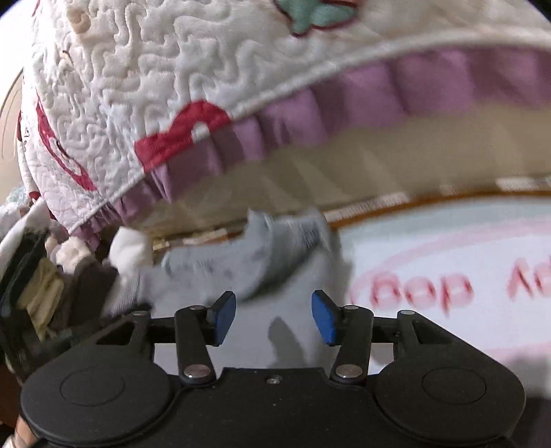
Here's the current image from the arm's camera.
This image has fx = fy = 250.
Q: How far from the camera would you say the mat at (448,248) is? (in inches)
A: 6.7
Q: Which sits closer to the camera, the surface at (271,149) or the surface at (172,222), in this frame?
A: surface at (271,149)
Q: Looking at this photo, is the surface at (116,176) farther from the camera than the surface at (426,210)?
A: Yes
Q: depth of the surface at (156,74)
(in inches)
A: 7.4
